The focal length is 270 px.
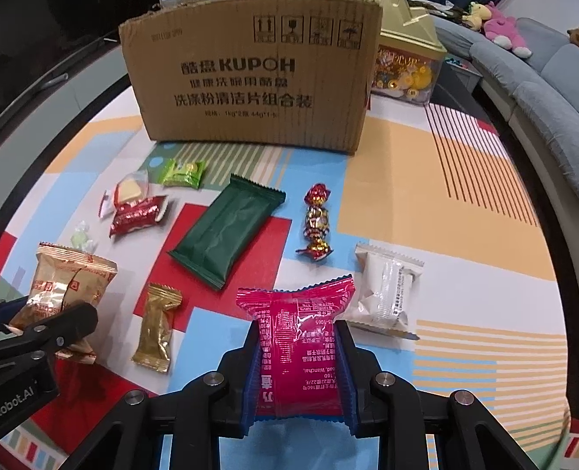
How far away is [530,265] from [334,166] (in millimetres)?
225

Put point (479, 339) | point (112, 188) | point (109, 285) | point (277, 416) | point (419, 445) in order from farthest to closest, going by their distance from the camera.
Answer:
point (112, 188), point (109, 285), point (479, 339), point (277, 416), point (419, 445)

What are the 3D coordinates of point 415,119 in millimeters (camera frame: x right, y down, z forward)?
(168, -160, 313)

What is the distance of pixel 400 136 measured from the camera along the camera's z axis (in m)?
0.285

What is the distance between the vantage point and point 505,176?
0.260 metres

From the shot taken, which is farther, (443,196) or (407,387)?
(443,196)

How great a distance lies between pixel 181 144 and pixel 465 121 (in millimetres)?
401

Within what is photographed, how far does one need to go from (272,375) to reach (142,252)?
16.0 centimetres

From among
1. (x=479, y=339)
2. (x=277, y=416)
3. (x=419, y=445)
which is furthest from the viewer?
(x=479, y=339)

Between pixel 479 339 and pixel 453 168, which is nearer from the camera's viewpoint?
pixel 479 339

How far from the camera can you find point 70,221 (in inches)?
8.78

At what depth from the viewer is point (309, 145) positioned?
0.257m

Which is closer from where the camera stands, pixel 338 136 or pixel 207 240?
pixel 207 240

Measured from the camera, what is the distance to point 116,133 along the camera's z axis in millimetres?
315

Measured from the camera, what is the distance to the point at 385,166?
9.90 inches

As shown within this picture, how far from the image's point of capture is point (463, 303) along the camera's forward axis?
0.554 ft

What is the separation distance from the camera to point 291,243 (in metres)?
0.200

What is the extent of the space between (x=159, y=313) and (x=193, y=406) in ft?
0.387

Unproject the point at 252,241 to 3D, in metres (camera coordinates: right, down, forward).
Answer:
(-0.028, 0.005, 0.202)

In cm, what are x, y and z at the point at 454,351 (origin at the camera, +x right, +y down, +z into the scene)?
(11.5, 7.9, 14.8)

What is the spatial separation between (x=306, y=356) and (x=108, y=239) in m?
0.210

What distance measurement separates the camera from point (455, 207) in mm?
223

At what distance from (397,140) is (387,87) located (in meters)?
0.121
